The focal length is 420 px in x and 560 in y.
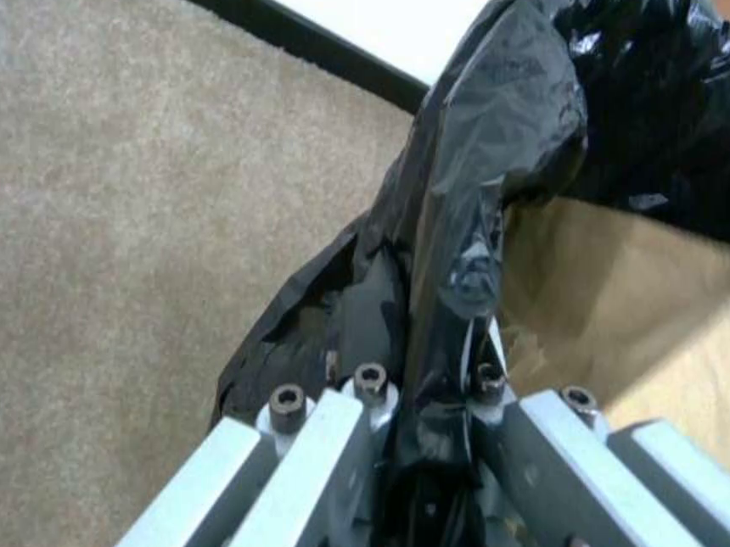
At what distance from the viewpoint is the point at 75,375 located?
395mm

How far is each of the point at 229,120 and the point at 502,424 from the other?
1.765 feet

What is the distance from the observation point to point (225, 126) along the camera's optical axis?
0.55 m

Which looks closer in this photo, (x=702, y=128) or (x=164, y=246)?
(x=702, y=128)

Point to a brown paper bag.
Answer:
(637, 306)

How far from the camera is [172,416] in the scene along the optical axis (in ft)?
1.39

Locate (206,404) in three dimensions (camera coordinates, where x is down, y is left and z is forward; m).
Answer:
(0.105, 0.167, 0.439)

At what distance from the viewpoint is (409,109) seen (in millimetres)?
706

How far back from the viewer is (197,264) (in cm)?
47.9

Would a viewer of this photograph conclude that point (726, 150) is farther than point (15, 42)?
No

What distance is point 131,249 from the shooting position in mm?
451

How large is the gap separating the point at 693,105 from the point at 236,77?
21.40 inches

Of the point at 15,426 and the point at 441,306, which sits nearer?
the point at 441,306

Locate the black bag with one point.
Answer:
[501, 143]

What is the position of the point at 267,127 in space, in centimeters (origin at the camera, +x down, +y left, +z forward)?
(-15.2, 13.4, 57.9)

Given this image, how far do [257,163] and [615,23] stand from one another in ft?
1.55

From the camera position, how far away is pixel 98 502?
374 millimetres

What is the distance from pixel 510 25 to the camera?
0.12m

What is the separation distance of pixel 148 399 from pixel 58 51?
323 mm
